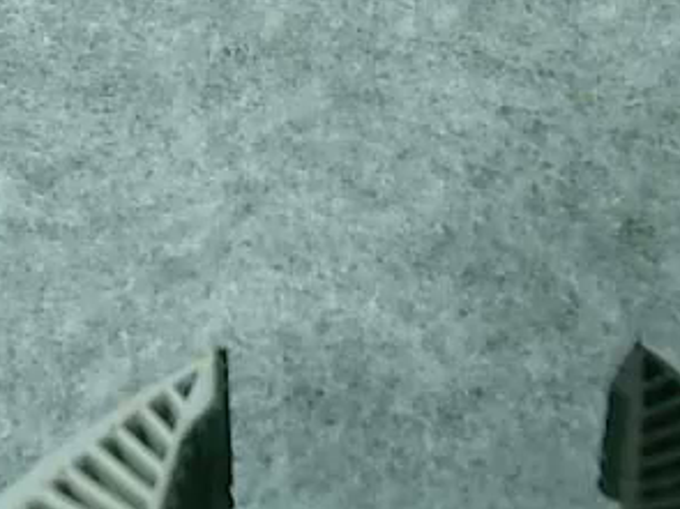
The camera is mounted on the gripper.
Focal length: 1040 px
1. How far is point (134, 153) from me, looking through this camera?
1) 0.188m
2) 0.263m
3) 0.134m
1
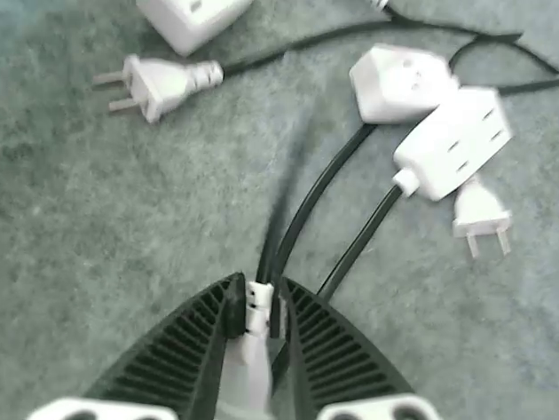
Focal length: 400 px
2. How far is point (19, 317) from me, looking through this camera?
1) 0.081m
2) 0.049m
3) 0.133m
3
